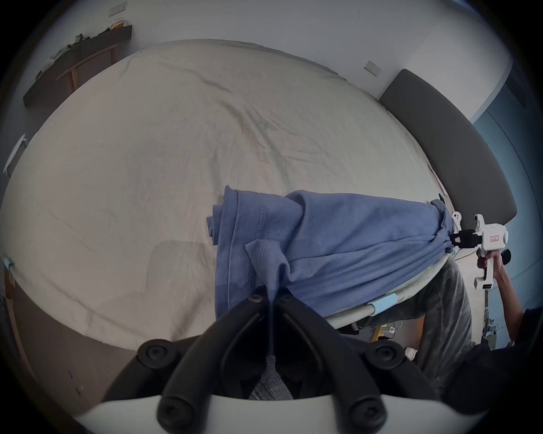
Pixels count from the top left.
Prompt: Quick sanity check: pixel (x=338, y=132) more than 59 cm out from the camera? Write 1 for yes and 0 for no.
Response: 0

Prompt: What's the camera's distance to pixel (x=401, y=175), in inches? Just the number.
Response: 14.4

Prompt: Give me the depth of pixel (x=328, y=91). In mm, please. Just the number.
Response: 471

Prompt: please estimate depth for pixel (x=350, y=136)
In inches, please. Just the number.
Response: 12.8

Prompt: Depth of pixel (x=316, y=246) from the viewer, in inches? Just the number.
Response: 5.8

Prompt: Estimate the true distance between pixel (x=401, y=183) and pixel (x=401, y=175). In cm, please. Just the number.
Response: 5.3

